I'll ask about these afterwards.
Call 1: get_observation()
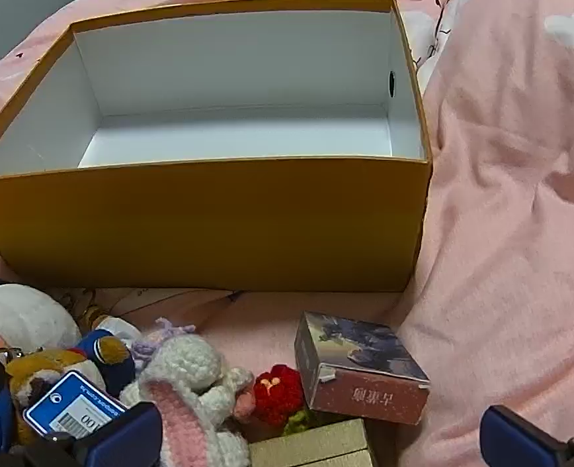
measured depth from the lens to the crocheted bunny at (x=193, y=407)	21 centimeters
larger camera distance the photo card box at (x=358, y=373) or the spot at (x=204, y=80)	the spot at (x=204, y=80)
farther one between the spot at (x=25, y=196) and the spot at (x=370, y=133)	the spot at (x=370, y=133)
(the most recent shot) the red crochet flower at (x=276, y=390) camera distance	25 centimeters
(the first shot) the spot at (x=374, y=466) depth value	21 centimeters
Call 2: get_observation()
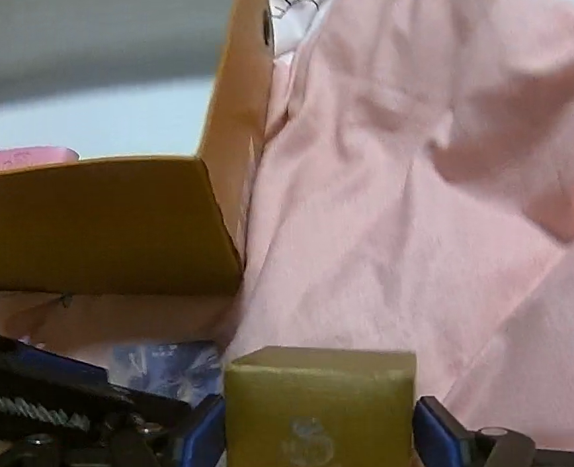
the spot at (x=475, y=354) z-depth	17 centimeters
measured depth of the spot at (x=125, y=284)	27 centimeters
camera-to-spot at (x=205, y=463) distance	11 centimeters
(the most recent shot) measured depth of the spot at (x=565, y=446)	12 centimeters
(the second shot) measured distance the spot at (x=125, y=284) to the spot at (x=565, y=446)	23 centimeters
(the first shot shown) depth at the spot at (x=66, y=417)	21 centimeters
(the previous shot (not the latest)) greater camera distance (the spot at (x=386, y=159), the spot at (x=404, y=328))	the spot at (x=404, y=328)
